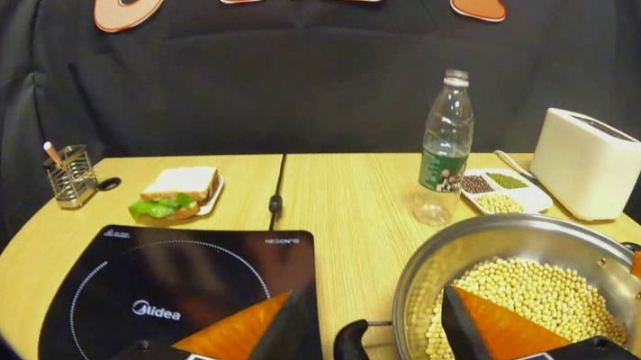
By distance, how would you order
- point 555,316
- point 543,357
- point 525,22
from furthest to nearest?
point 525,22 → point 555,316 → point 543,357

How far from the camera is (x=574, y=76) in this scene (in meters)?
0.475

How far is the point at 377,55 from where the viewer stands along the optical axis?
526mm

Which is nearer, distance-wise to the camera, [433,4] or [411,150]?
[433,4]

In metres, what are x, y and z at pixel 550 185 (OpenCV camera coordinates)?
(0.427, 0.018, 0.413)

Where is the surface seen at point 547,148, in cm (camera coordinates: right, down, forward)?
(42.2, -6.3, 41.3)

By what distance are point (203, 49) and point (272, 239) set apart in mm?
501

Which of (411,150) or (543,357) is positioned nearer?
(543,357)

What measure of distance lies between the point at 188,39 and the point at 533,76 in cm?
81.9

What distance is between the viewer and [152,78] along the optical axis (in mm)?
563

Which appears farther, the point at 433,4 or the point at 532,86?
the point at 532,86

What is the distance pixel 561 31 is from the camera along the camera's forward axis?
1.375 feet

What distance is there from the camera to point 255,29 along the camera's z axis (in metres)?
0.509

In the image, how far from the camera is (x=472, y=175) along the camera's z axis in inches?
19.46

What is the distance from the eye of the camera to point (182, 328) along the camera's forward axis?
0.177 m

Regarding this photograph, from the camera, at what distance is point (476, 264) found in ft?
0.834

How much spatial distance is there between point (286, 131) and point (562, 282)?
60.2cm

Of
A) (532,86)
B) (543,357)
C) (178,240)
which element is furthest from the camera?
(532,86)

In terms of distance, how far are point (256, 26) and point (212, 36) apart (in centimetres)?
10.1

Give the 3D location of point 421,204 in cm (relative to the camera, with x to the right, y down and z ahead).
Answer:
(13.9, 4.0, 37.8)

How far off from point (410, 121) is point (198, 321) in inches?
23.53

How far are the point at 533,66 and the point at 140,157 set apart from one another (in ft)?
3.460

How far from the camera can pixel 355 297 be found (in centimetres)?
26.5
